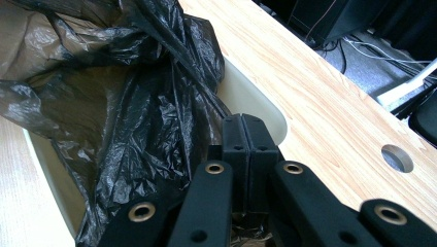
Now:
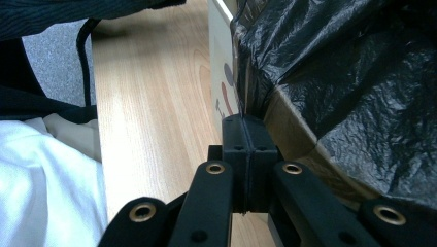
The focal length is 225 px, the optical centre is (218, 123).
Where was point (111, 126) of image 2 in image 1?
out of view
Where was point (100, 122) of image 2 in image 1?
out of view
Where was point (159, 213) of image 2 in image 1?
on the gripper
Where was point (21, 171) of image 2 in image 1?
out of view
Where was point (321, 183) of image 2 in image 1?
on the gripper
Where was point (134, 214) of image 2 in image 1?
on the gripper
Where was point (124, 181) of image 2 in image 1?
out of view
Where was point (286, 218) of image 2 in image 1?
on the gripper
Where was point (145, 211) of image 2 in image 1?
on the gripper
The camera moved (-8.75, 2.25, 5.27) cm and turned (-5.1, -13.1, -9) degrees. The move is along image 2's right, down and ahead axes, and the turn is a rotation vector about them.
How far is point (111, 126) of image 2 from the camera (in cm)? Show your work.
In image 1: out of view, so can't triangulate
Estimated depth ≈ 23.2 cm
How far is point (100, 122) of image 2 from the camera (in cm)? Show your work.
In image 1: out of view, so can't triangulate
Estimated depth ≈ 23.4 cm
